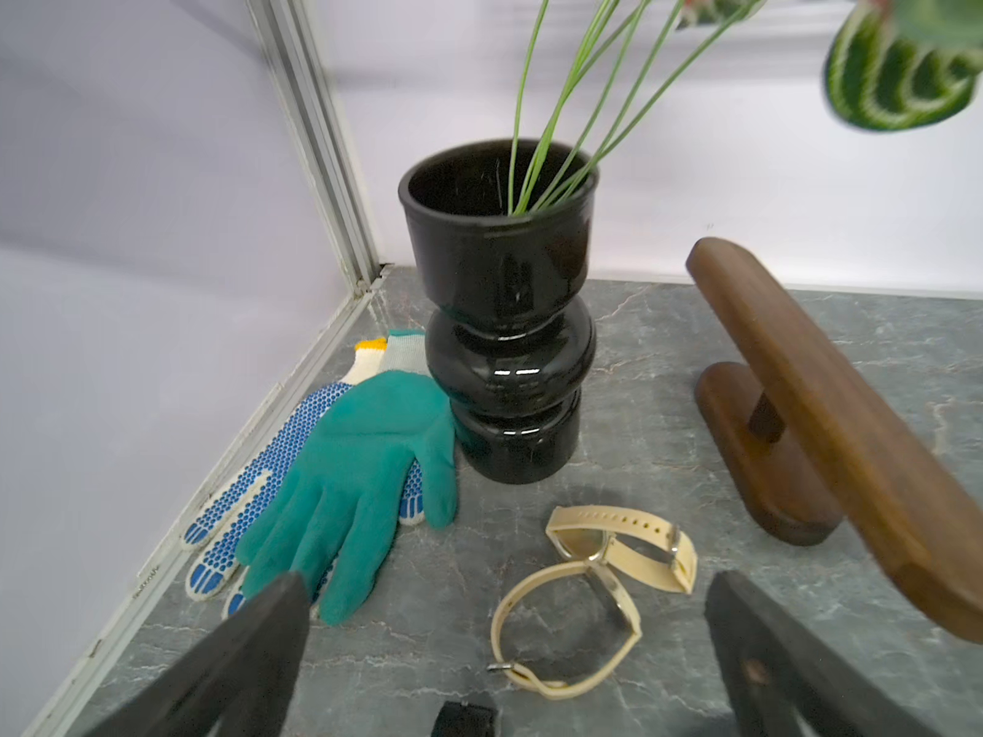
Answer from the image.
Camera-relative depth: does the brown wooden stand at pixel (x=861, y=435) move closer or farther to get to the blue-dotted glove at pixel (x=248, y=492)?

farther

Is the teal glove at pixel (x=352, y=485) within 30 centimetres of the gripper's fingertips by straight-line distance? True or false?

true

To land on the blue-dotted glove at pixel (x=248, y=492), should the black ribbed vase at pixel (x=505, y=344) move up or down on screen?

down

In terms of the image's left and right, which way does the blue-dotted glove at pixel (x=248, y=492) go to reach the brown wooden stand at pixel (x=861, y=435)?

right

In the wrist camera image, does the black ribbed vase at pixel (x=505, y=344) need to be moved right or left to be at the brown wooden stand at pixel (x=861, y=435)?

right

